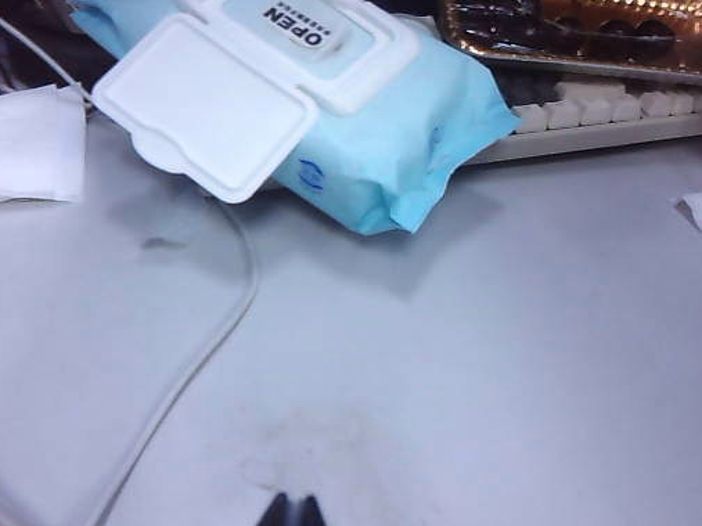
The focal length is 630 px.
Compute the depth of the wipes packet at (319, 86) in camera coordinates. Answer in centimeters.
30.0 cm.
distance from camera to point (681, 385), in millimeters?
287 mm.
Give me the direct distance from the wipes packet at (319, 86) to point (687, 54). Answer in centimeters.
25.5 cm.
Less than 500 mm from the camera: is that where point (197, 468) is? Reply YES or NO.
YES.
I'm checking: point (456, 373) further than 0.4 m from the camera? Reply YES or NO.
NO.
